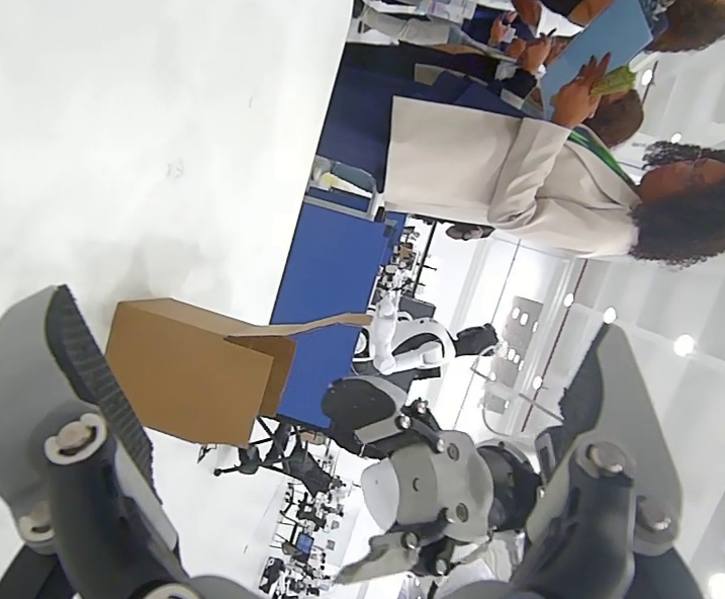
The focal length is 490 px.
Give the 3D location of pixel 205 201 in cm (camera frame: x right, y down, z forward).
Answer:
(-13.7, -8.5, 41.9)

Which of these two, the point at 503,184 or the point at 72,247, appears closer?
the point at 72,247

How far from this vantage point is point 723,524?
13.482 ft

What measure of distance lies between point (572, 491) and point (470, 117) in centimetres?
108.6

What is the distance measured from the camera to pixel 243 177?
0.49m

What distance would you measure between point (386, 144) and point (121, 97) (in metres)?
0.90

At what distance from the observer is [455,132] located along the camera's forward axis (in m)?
1.06

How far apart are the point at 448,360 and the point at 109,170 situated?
2473mm

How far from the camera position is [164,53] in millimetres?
296

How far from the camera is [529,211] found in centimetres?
110.5

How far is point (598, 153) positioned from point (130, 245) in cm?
110.3

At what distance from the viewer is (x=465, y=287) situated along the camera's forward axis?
7035 millimetres

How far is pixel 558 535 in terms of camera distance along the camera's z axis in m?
0.07

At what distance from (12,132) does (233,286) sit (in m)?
0.36

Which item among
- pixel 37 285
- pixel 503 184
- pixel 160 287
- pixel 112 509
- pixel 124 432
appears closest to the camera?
pixel 112 509

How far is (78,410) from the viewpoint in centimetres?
7.8

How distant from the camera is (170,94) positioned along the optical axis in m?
0.32

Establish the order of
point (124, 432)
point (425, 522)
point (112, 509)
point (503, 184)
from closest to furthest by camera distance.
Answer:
1. point (112, 509)
2. point (124, 432)
3. point (425, 522)
4. point (503, 184)

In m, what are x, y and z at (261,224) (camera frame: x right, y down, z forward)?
(-0.124, -0.092, 0.592)

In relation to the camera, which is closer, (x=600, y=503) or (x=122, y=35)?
(x=600, y=503)

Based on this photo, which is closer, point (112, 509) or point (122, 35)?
point (112, 509)

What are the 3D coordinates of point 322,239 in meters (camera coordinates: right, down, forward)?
(-0.109, -0.161, 1.304)

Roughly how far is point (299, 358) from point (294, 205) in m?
0.73
